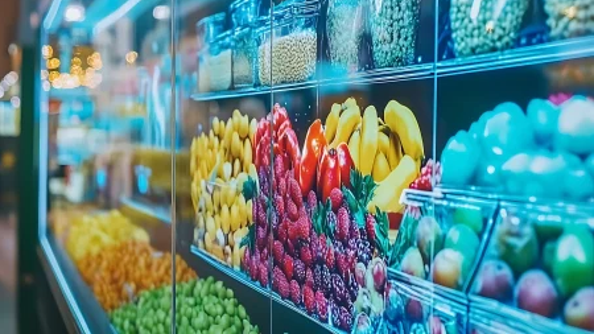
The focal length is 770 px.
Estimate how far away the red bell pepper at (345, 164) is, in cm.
168.8
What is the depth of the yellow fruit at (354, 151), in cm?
164.0
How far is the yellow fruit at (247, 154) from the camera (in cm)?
217.4
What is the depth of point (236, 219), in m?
2.250
